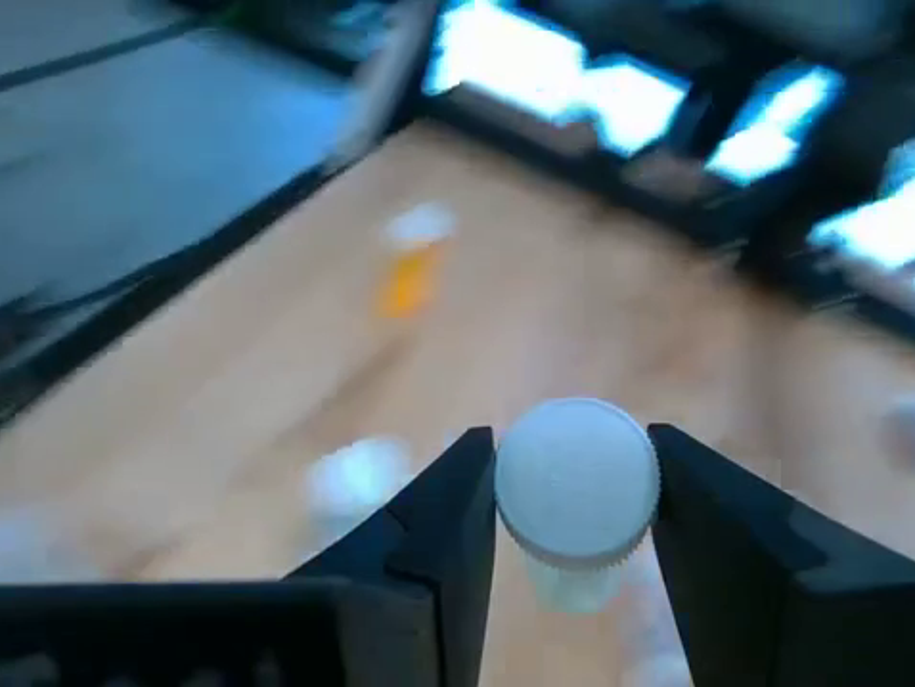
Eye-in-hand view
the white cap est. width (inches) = 0.9
